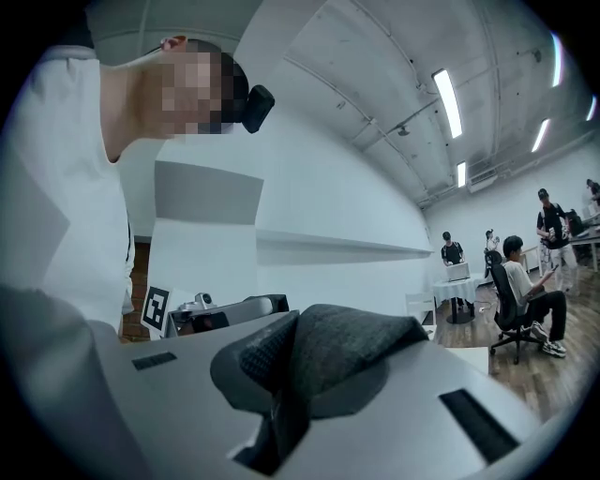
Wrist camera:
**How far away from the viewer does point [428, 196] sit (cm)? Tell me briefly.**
About 349 centimetres from the camera.

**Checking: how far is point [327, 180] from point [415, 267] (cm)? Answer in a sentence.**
It's about 273 centimetres.

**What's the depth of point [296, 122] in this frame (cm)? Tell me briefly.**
Close to 123 centimetres.

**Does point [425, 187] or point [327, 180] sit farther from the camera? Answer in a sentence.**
I think point [425, 187].

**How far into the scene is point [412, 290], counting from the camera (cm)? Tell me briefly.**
Close to 202 centimetres.

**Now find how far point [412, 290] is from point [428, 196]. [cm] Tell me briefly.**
Around 341 centimetres.

